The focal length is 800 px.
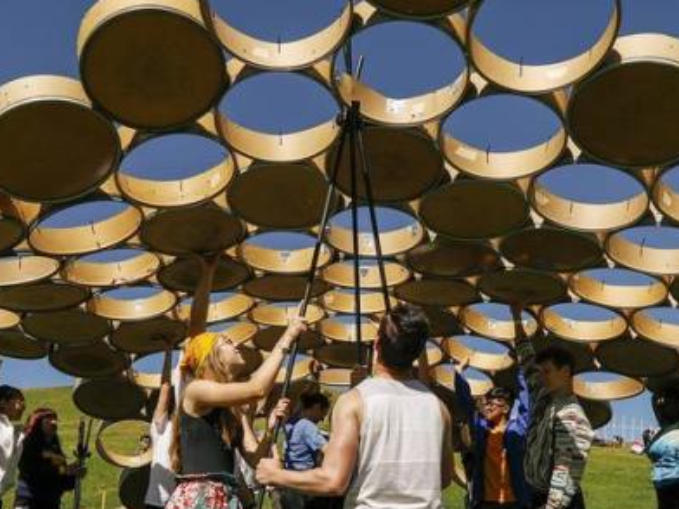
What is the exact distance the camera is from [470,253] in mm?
8375

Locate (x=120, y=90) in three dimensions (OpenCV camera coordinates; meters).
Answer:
(-1.48, -1.09, 5.57)

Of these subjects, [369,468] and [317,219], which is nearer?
[369,468]

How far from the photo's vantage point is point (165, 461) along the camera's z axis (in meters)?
6.51

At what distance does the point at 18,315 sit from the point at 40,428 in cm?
175

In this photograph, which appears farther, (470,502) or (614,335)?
(614,335)

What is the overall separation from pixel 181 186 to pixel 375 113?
1.92 m

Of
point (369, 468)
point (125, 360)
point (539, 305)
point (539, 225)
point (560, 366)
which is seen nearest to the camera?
point (369, 468)

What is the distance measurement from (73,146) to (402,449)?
343 cm

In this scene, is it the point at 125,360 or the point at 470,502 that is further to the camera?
the point at 125,360

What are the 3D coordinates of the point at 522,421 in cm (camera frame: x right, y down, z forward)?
(155, 143, 672)

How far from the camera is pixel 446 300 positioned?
32.1ft

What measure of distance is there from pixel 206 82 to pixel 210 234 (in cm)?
222

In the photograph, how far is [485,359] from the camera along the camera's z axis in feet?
39.7

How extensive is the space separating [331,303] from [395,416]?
21.2 feet

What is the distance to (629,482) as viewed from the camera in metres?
31.5

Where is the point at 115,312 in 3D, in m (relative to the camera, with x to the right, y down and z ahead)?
(-2.74, 0.73, 9.71)

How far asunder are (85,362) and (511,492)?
681cm

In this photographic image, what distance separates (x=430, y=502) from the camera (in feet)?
12.8

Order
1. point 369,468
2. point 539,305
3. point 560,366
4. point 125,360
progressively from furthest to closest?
1. point 125,360
2. point 539,305
3. point 560,366
4. point 369,468

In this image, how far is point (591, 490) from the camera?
28082 millimetres

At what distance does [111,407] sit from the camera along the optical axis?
12772mm

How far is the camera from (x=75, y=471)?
27.9 ft
